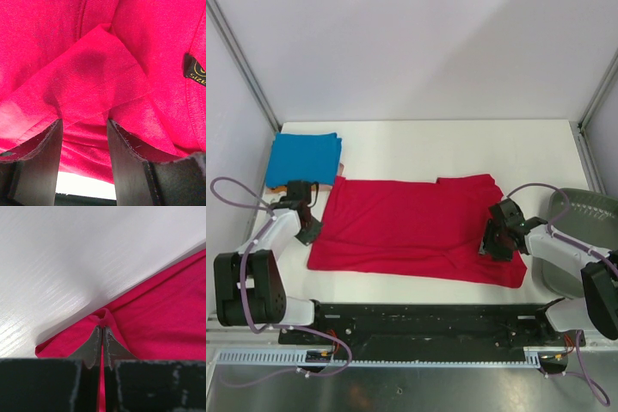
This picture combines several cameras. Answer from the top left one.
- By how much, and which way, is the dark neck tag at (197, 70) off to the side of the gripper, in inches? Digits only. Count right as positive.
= 3
